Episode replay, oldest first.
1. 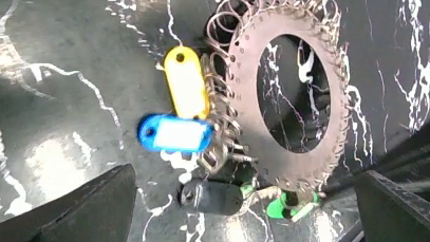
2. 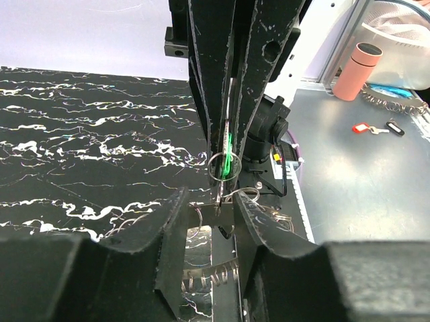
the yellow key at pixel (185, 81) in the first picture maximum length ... 0.045m.
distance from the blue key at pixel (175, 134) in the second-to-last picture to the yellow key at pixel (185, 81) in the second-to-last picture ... 0.032m.
